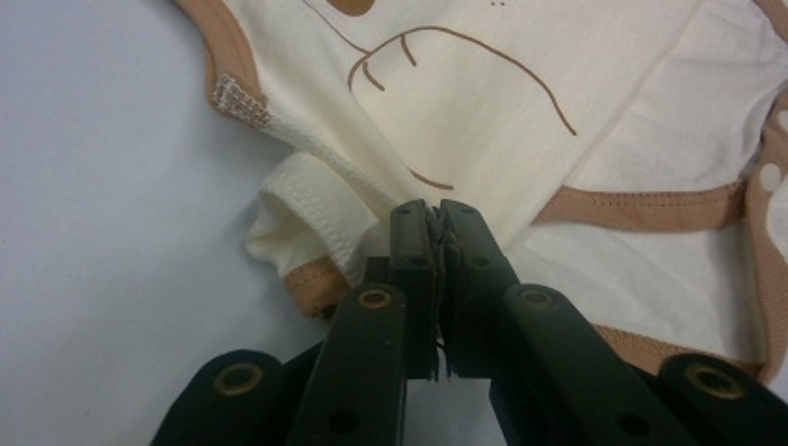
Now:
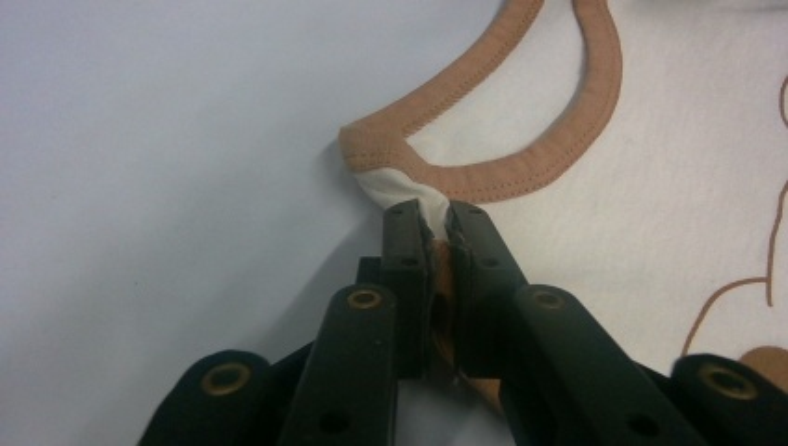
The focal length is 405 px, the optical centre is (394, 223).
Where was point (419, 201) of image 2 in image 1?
moved
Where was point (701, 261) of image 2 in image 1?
out of view
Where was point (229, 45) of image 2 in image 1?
out of view
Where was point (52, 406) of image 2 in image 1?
out of view
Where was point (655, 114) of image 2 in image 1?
out of view
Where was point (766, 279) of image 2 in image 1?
out of view
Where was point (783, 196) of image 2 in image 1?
out of view
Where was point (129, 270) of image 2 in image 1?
out of view
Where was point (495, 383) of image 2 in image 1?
on the gripper
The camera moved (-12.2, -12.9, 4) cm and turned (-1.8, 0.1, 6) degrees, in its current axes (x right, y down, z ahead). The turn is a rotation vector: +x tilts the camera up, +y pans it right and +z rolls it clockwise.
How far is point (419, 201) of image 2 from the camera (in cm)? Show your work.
Same point in image 1: it moved, so can't triangulate
Depth ≈ 9.6 cm
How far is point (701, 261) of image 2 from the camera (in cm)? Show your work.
Same point in image 1: out of view, so can't triangulate
Depth ≈ 11.6 cm
